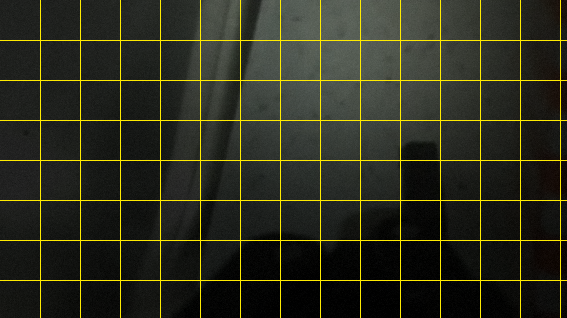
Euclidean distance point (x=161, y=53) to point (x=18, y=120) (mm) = 72
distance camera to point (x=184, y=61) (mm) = 334
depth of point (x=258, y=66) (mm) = 192
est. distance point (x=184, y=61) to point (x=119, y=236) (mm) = 83
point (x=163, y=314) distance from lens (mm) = 331
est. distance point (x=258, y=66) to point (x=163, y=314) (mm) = 168
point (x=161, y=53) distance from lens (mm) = 338
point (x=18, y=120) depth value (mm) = 359
